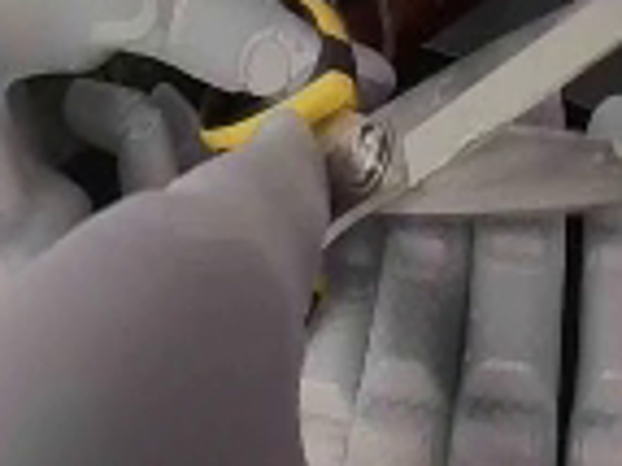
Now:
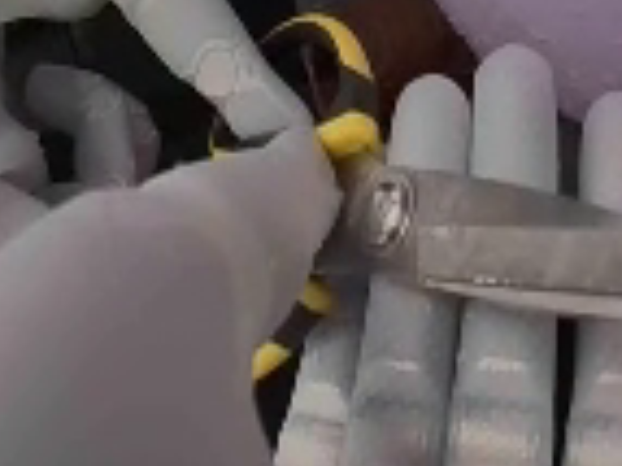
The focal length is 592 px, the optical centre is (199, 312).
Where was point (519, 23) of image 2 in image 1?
out of view
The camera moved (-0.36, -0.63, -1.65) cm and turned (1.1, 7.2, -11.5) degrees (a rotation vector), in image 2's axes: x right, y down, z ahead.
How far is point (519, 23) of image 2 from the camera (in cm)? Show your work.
Match in image 1: out of view, so can't triangulate
Depth by eye ≈ 14.2 cm
